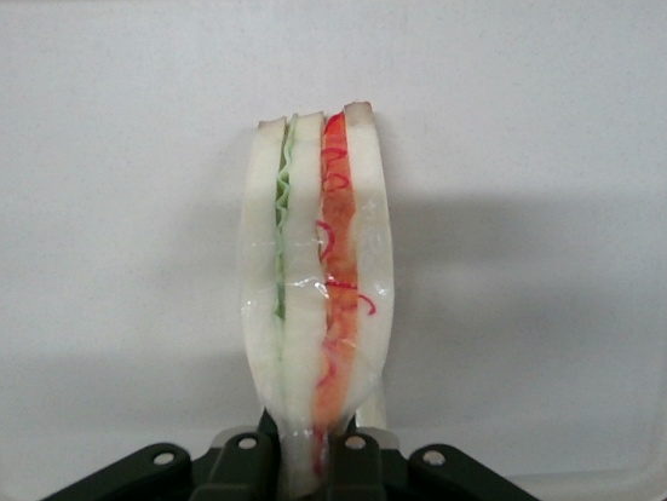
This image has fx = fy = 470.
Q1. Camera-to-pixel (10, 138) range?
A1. 0.204 meters

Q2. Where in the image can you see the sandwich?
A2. (317, 312)

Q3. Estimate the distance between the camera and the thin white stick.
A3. not in view

